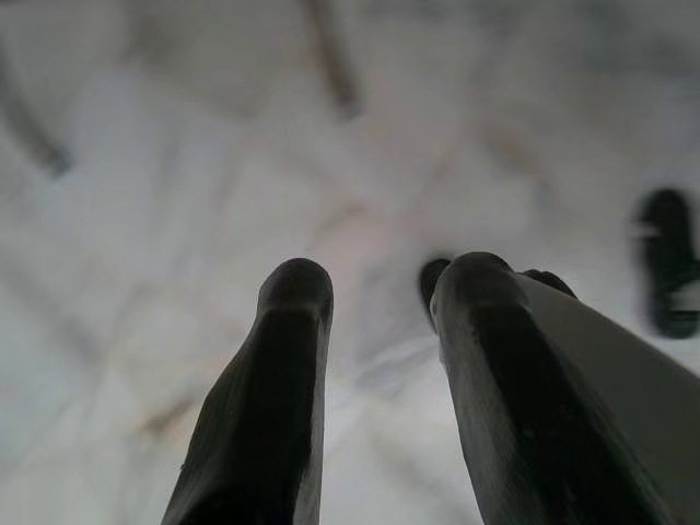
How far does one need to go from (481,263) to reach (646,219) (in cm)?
57.2

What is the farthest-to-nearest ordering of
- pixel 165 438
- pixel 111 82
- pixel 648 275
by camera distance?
pixel 111 82
pixel 165 438
pixel 648 275

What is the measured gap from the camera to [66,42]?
2.738 feet

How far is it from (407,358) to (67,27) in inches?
34.06

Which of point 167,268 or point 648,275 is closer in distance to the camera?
point 648,275

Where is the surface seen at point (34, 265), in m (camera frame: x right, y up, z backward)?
(-0.551, -0.008, -0.767)

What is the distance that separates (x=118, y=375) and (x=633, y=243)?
77.9cm

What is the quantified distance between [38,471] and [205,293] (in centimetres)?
49.1

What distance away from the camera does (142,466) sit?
73.5 cm

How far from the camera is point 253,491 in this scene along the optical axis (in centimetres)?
8.1

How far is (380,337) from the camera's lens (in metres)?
0.627

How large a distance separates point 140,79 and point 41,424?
0.638 m

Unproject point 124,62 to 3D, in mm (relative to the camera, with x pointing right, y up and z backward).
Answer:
(-421, 362, -815)

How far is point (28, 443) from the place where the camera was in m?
0.791

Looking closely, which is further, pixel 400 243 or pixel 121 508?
pixel 121 508

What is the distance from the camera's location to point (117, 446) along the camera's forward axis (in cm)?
74.2

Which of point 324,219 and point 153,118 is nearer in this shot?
point 324,219

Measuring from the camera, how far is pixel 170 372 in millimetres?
692

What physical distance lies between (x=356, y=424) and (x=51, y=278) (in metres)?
0.567

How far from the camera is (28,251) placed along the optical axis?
0.770 meters

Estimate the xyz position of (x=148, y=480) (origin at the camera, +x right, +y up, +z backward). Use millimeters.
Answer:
(-341, -365, -736)

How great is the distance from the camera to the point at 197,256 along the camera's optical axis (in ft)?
2.190

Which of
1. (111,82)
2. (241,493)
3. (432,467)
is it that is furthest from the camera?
(111,82)
